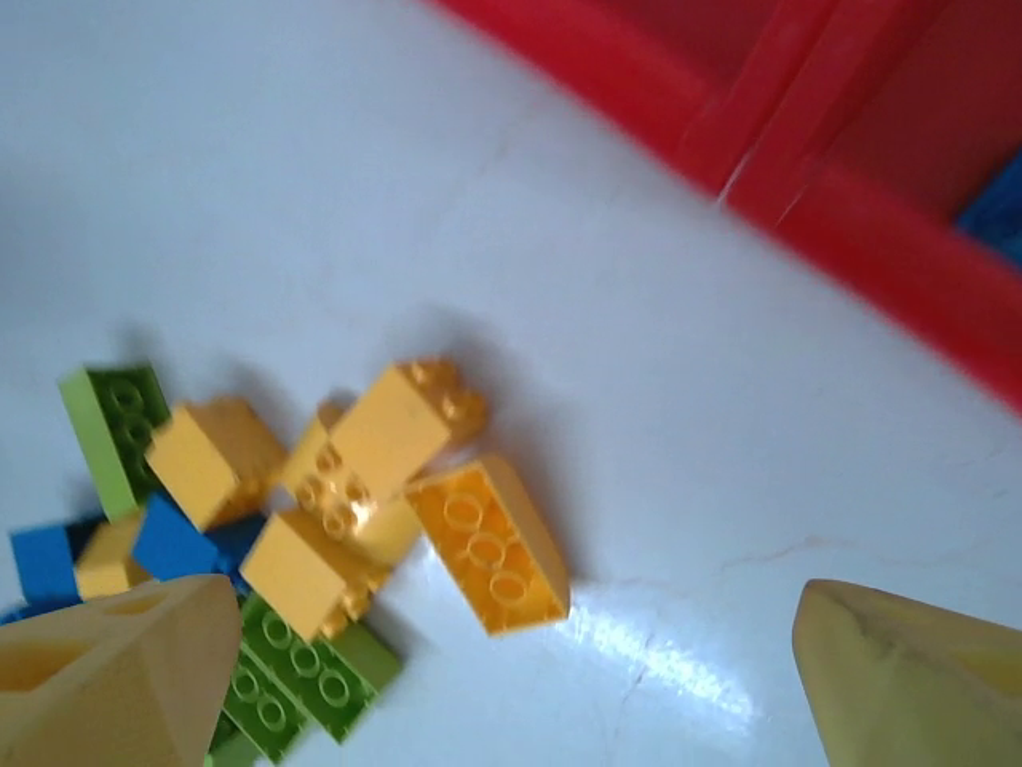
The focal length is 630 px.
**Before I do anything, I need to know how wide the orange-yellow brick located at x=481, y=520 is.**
approximately 3.5 cm

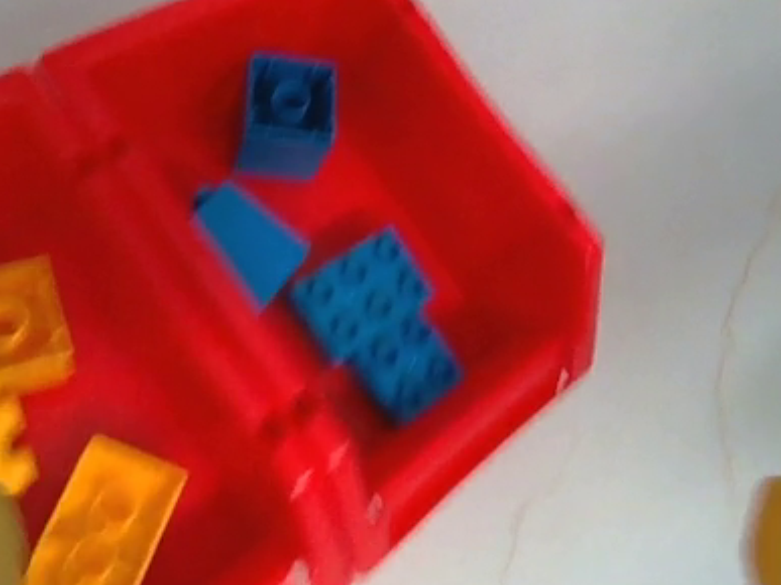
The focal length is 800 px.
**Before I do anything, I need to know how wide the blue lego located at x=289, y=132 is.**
approximately 3.3 cm

